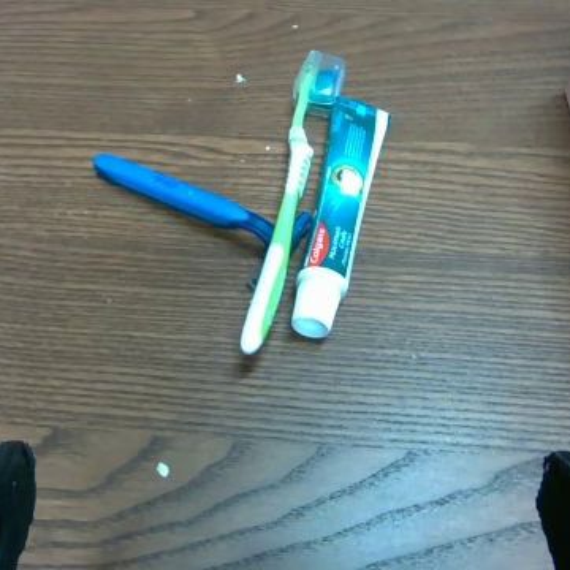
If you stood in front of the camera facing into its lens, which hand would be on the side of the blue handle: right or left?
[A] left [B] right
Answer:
[B]
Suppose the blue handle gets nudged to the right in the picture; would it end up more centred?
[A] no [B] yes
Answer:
[B]
